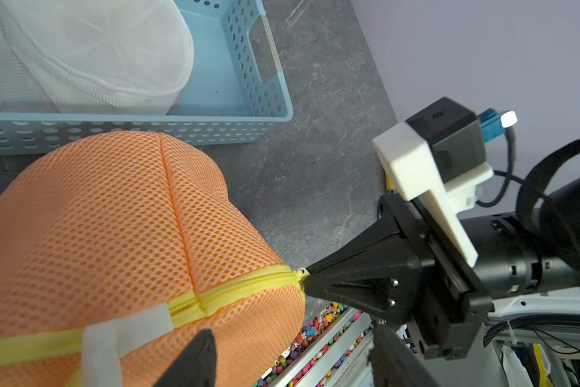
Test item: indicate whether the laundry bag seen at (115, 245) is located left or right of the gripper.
Left
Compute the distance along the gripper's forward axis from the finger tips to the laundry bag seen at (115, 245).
Around 0.040 m
